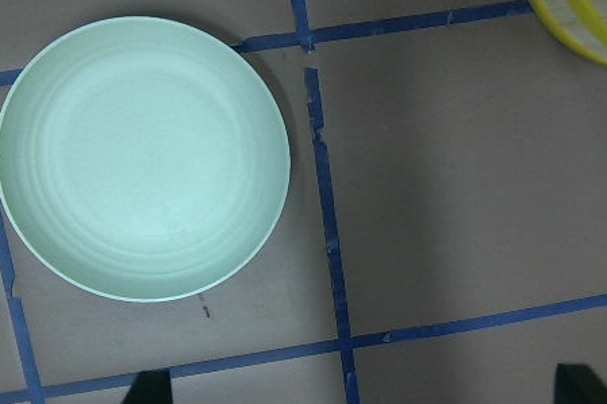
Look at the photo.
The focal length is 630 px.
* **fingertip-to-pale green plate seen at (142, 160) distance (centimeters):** 33.0
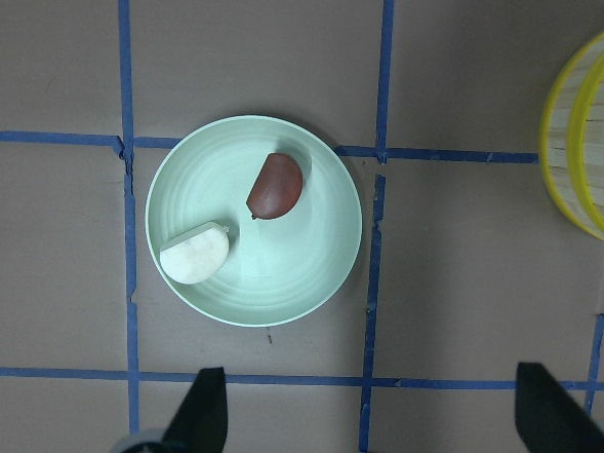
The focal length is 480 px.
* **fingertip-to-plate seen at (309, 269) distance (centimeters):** 31.4
